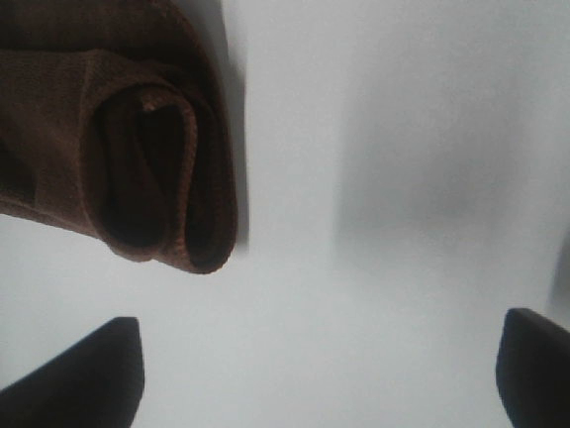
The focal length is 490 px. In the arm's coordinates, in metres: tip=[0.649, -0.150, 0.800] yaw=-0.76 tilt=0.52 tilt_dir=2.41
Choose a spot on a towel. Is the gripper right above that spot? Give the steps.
Towel: at (115, 149)
Spot straight below the gripper: (395, 263)
Offset right in the image ~ -0.094 m
Offset up in the image ~ 0.032 m
Image right, in the arm's axes = (cos(yaw), sin(yaw)) = (cos(-0.76), sin(-0.76)) = (0.725, -0.689)
Image up, in the arm's axes = (-sin(yaw), cos(yaw)) = (0.689, 0.725)
Move = offset right * image right + offset up * image up = -0.094 * (0.725, -0.689) + 0.032 * (0.689, 0.725) = (-0.046, 0.088) m
Goal = tip + move = (0.649, -0.150) + (-0.046, 0.088) = (0.603, -0.062) m
Distance to move = sqrt((-0.046)**2 + 0.088**2) = 0.099 m
Lined up (within 0.02 m)? 0.099 >= 0.02, so no
